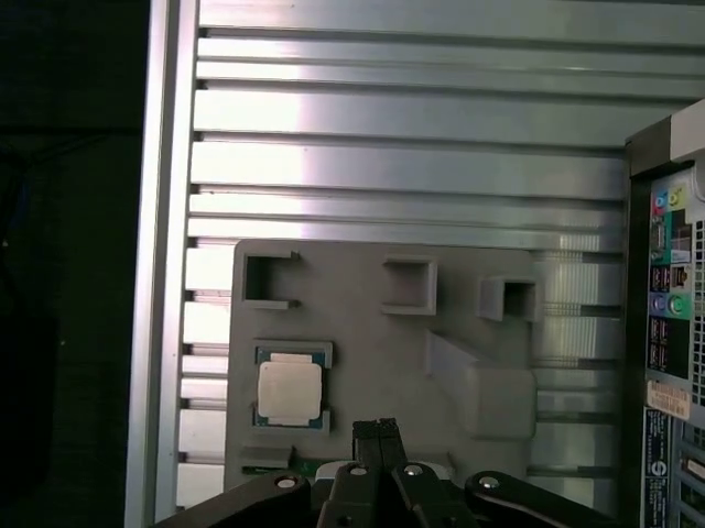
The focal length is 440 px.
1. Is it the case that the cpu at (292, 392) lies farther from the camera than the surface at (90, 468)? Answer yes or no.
No
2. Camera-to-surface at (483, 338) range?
12.4 inches
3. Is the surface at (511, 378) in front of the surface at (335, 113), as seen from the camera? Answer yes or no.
Yes
